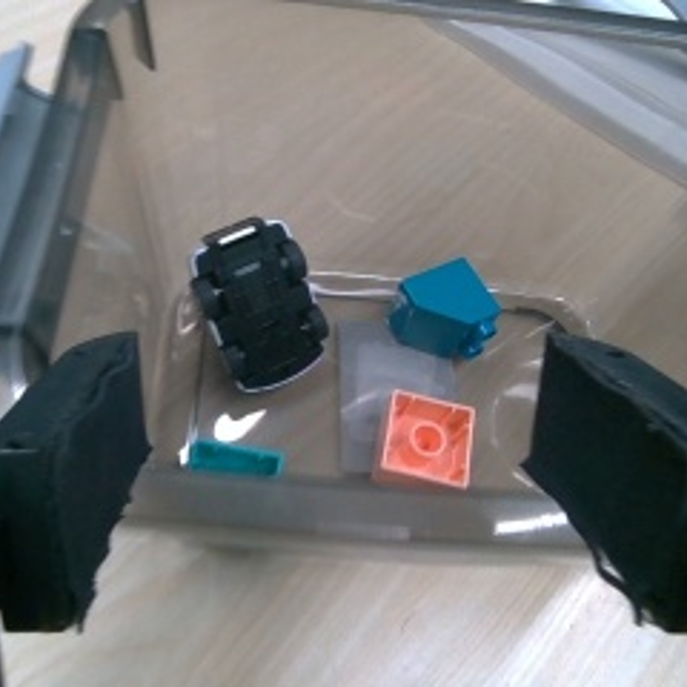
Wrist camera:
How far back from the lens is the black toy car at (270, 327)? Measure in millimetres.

The estimated depth of the black toy car at (270, 327) from the camera is 239 millimetres.

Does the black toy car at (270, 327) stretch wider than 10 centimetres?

no

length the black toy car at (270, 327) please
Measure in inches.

The longest side of the black toy car at (270, 327) is approximately 2.6 inches.

